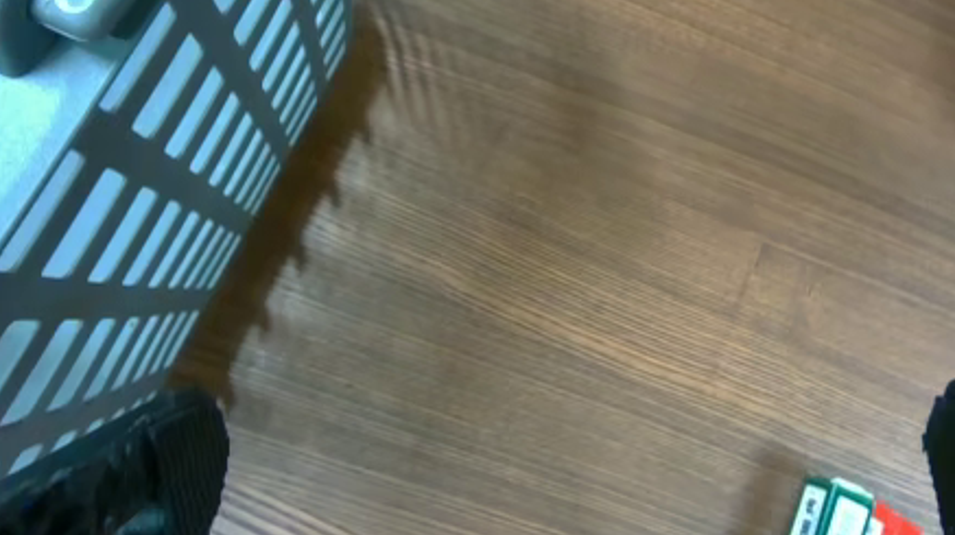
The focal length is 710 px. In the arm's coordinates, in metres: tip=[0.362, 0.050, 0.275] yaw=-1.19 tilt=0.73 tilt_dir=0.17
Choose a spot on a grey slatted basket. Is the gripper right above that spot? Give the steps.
Grey slatted basket: pixel (81, 169)
Going straight down, the gripper lands at: (476, 369)
Offset right in the image ≈ -0.088 m
Offset up in the image ≈ 0.043 m
Image right, in the arm's axes = (cos(yaw), sin(yaw)) = (cos(-1.19), sin(-1.19)) = (0.372, -0.928)
Image up, in the arm's axes = (-sin(yaw), cos(yaw)) = (0.928, 0.372)
Move = offset right × image right + offset up × image up = -0.088 × (0.372, -0.928) + 0.043 × (0.928, 0.372) = (0.007, 0.098) m
Goal = tip + move = (0.362, 0.050) + (0.007, 0.098) = (0.369, 0.148) m
Length of the move = √(0.007² + 0.098²) = 0.098 m
Lined up (within 0.02 m)? 0.098 ≥ 0.02, so no
